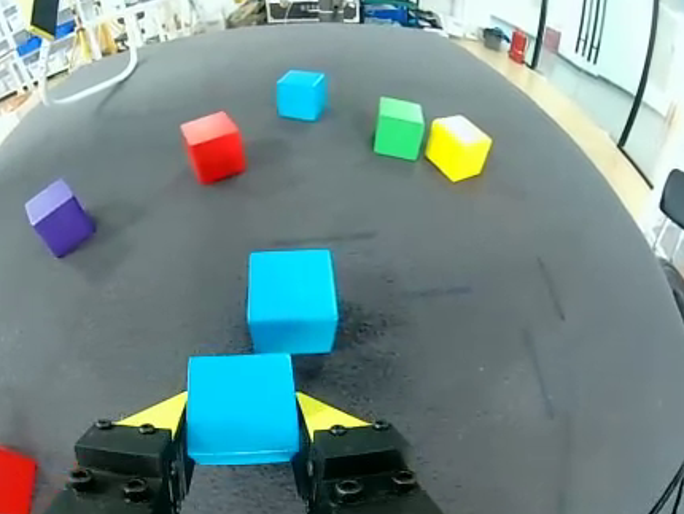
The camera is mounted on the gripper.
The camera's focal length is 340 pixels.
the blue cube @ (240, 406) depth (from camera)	8.2 cm
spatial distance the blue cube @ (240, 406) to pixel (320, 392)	4.4 cm
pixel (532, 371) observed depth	13.4 cm
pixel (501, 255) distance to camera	17.5 cm
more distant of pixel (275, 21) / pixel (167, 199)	pixel (275, 21)
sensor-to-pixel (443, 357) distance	13.5 cm
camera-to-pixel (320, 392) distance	12.1 cm
